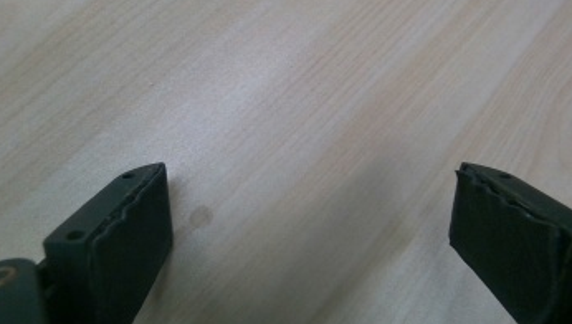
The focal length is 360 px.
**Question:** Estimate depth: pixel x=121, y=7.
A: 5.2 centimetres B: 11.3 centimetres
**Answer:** B

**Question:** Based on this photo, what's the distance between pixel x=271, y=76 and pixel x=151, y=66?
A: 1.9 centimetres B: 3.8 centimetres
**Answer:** B

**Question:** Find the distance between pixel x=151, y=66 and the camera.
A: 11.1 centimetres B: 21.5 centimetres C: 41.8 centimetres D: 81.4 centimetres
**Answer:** A

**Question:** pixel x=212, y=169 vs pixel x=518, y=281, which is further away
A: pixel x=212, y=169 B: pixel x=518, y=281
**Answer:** A

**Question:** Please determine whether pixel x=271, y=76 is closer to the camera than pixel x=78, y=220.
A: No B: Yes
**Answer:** A

